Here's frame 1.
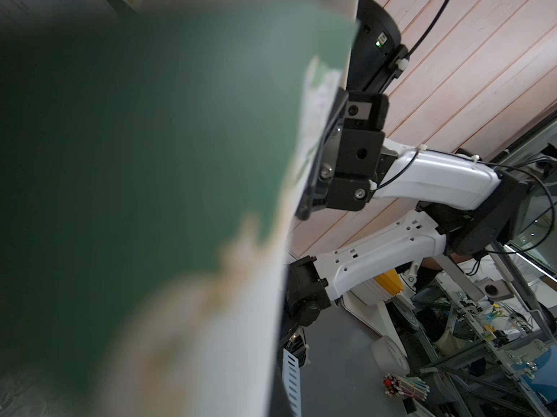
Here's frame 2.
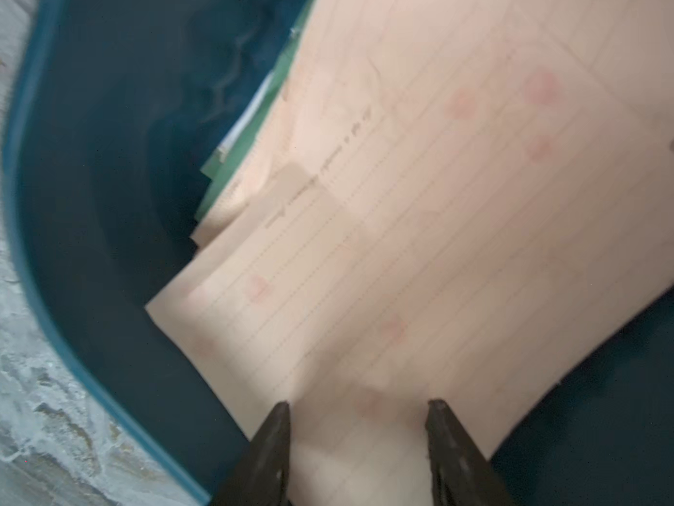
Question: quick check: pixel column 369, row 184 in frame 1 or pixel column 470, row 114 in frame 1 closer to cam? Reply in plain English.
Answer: Pixel column 369, row 184 in frame 1 is the nearer one.

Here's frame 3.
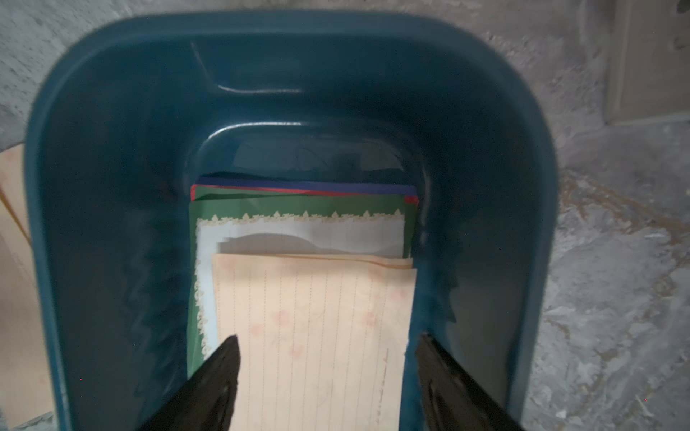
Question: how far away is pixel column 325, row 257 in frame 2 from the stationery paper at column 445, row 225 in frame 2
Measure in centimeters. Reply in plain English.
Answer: Best guess: 4.0 cm.

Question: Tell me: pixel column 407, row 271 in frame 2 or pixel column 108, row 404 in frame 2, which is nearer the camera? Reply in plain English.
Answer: It looks like pixel column 108, row 404 in frame 2 is nearer.

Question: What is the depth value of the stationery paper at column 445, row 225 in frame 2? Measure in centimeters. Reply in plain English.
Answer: About 10.2 cm from the camera.

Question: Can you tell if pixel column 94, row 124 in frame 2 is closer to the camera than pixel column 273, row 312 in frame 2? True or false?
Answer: true

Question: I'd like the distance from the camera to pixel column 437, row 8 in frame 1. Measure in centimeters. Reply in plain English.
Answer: Its depth is about 54.3 cm.

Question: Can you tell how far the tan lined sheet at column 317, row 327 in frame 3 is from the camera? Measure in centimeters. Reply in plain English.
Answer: Roughly 12.5 cm from the viewpoint.

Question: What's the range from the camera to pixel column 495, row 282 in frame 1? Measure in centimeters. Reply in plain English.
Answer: 65.4 cm.

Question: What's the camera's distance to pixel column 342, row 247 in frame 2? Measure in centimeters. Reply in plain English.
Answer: Depth: 10.7 cm.

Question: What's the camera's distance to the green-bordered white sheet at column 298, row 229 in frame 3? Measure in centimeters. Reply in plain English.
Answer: It's 11.8 cm away.

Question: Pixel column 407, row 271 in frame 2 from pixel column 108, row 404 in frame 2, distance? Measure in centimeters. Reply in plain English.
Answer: approx 8.4 cm

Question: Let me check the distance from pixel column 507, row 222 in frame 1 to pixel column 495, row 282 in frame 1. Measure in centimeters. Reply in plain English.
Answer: roughly 34.4 cm

